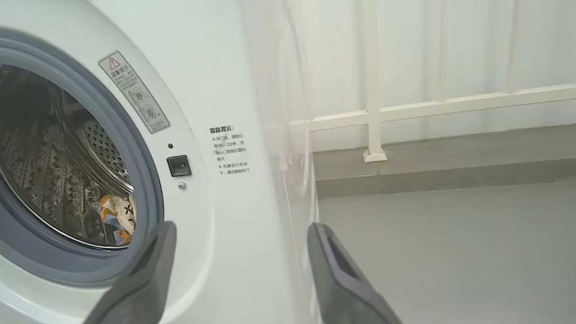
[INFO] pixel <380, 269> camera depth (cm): 80.5
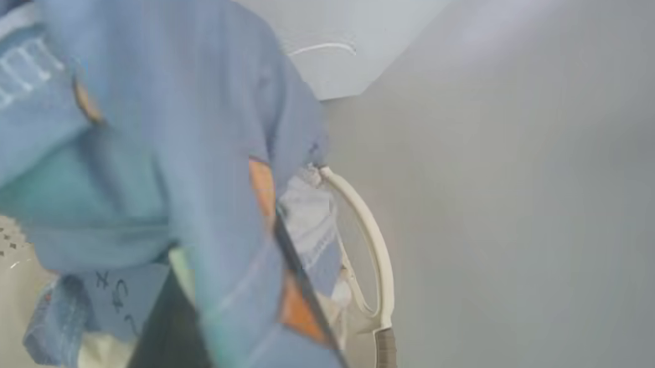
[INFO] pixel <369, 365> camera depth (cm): 29.5
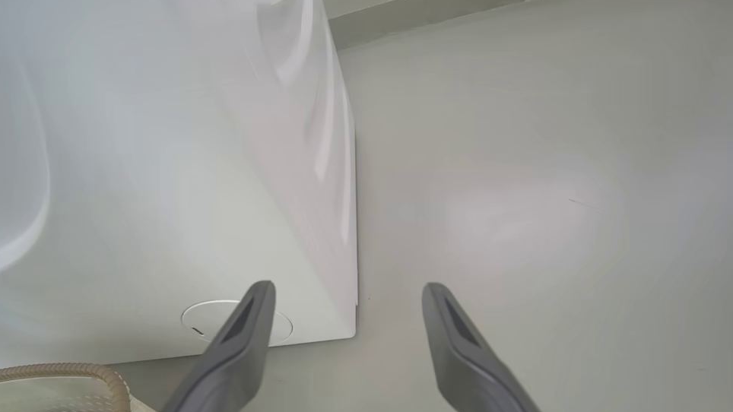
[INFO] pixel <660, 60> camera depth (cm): 59.8
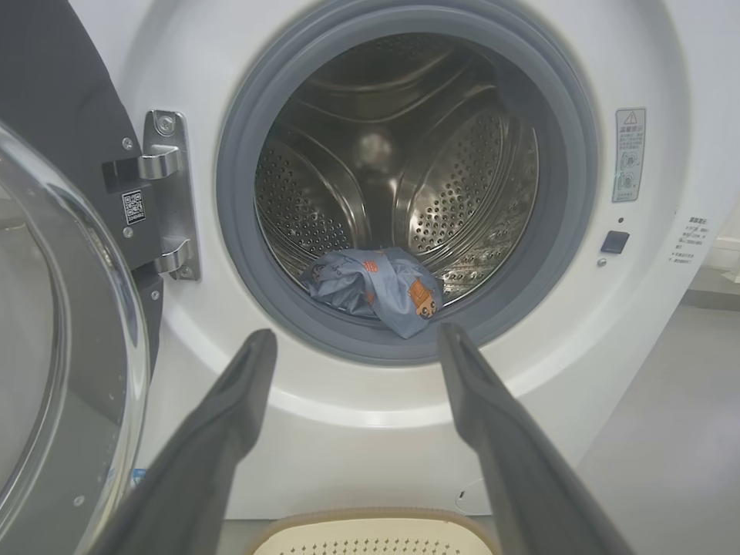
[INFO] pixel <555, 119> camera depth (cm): 30.4
